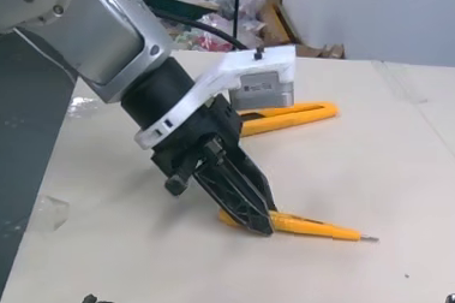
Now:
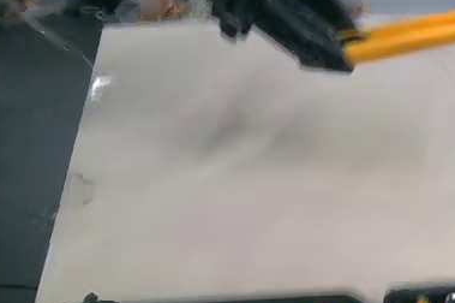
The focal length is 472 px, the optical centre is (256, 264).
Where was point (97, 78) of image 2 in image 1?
[79, 97]
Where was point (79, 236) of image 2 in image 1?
[46, 261]
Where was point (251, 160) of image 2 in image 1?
hidden
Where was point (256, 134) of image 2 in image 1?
hidden
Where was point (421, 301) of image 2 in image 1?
out of view
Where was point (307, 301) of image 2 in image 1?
out of view
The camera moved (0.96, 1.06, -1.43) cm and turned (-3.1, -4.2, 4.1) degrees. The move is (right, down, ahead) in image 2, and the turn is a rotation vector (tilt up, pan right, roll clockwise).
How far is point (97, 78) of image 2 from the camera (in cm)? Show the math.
Match in image 1: (79, 97)
Lens distortion: small
With the camera's turn undone = (79, 97) rotated by (3.1, 4.2, -4.1) degrees = (102, 84)
Parallax in y = 84 − 78 = 6 px, too small to triangulate
Depth by eye ≈ 51.8 cm
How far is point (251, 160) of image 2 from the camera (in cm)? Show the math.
Match in image 1: hidden, so can't triangulate
Depth by eye ≈ 40.7 cm
